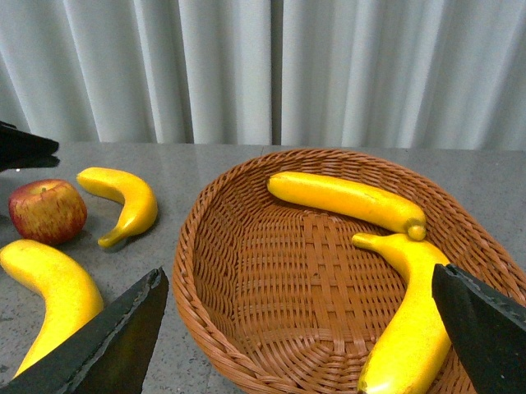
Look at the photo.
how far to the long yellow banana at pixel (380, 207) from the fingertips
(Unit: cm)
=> 26.3
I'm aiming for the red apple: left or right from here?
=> left
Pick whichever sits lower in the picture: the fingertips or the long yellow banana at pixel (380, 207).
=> the fingertips
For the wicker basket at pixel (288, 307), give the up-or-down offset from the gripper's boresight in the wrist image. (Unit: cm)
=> down 14.4
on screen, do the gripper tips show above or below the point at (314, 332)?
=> above
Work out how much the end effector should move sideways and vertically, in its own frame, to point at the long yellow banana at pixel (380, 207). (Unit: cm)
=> right 11.2, then down 10.5
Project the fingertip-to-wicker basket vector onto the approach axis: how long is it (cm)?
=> 11.6
